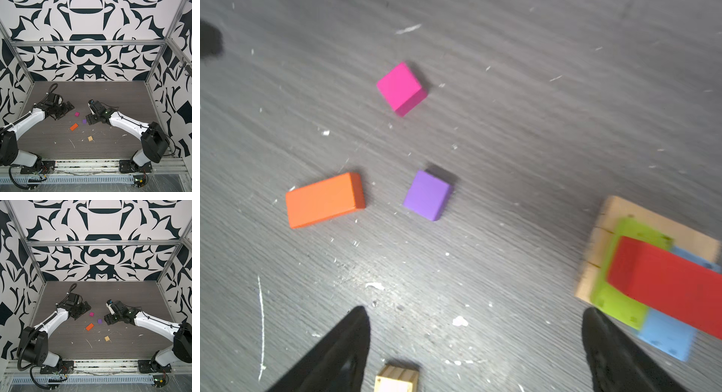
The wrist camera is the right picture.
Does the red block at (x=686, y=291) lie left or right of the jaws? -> Right
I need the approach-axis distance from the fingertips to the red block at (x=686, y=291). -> Approximately 2.7 centimetres
